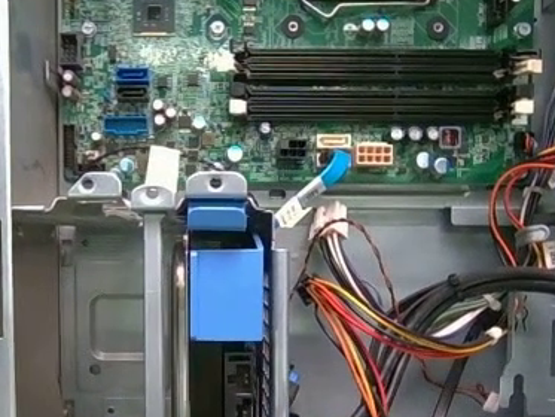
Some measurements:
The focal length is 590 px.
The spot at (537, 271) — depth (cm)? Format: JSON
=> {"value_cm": 26.3}
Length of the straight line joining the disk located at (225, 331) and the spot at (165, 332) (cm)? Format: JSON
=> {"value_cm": 1.9}
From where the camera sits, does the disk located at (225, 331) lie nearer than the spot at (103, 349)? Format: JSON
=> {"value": true}
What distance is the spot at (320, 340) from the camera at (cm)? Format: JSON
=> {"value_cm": 32.7}
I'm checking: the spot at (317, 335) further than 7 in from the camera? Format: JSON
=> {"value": true}
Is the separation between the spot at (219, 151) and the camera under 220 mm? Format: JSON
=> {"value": false}
